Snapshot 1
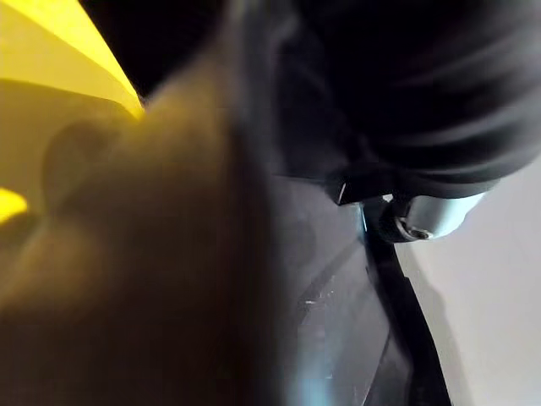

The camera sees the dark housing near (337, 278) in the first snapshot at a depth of 101 millimeters.
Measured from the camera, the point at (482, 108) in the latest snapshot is 76 millimeters away.
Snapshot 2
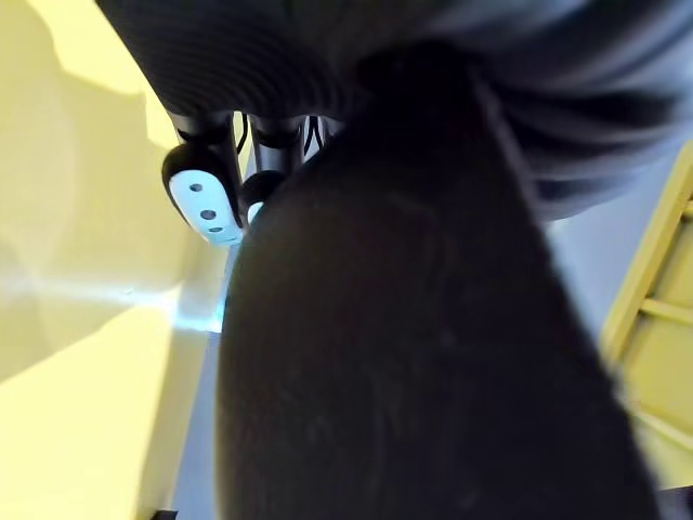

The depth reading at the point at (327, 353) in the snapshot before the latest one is 83 millimeters.
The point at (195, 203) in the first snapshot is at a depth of 62 millimeters.
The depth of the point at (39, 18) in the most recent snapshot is 116 millimeters.
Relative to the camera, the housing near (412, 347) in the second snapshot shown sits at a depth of 55 millimeters.
